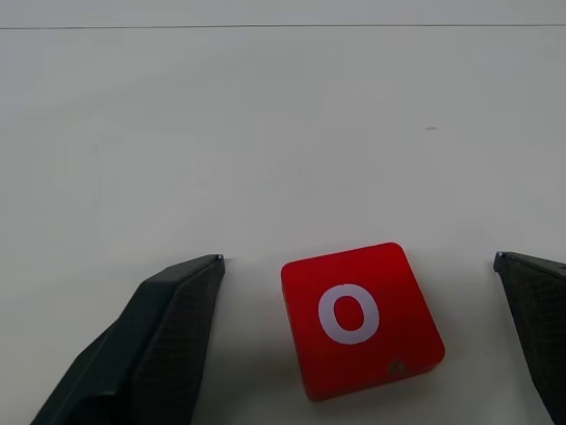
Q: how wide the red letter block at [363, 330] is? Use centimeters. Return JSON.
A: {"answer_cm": 3.2}
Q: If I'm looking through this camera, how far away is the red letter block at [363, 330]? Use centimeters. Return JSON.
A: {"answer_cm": 9.4}
